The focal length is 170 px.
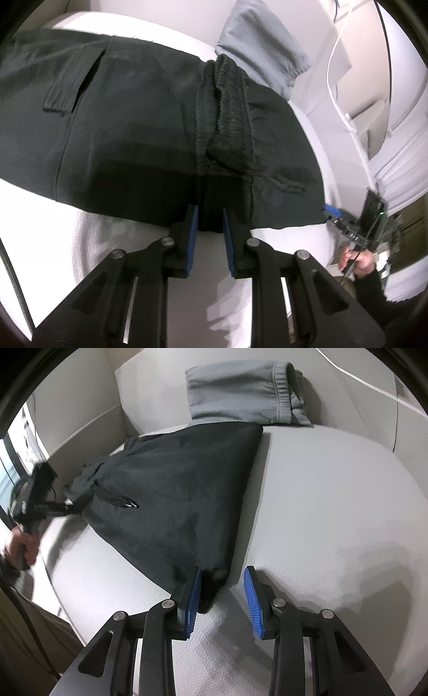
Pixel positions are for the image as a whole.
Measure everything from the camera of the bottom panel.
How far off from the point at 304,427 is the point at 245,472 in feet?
0.802

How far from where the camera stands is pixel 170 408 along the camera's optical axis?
0.436m

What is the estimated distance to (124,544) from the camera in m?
0.162

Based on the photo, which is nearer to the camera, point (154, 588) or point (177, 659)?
point (177, 659)

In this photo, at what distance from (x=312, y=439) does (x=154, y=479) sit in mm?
281

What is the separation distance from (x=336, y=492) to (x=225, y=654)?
0.195 meters

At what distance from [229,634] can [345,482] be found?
0.699 ft

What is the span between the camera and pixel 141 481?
8.03 inches

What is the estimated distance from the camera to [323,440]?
0.229 meters

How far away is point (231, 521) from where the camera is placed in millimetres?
146

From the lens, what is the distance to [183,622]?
0.222 feet

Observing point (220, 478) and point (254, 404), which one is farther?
point (254, 404)

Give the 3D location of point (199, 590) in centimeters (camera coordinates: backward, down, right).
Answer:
(-10.6, 4.0, -1.2)

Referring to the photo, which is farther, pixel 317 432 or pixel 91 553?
pixel 317 432

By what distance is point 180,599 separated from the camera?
8.1cm

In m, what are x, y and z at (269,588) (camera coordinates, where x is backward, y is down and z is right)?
(-0.093, 0.036, 0.032)

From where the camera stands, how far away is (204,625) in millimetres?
110

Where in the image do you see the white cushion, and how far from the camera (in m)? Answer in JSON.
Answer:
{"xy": [334, 498], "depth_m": 0.145}
